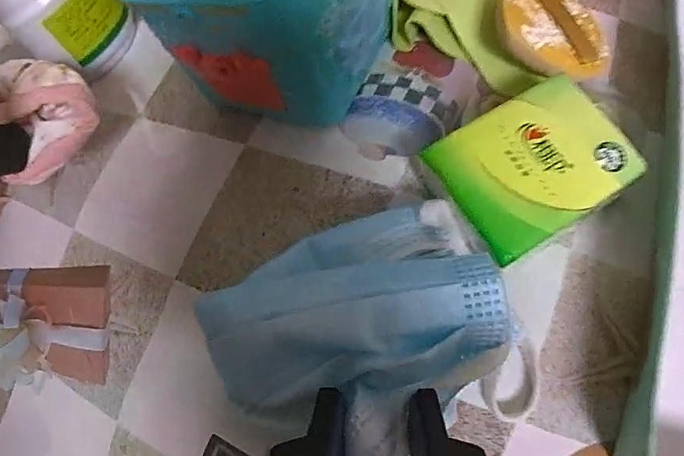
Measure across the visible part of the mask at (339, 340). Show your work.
True size ≈ 7.5 cm
Edge pixels: (261, 417), (445, 237)
Size in the image = √((445 - 261)² + (417 - 237)²) = 257 px
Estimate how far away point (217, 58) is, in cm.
14.9
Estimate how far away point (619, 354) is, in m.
0.14
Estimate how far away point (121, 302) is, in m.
0.18
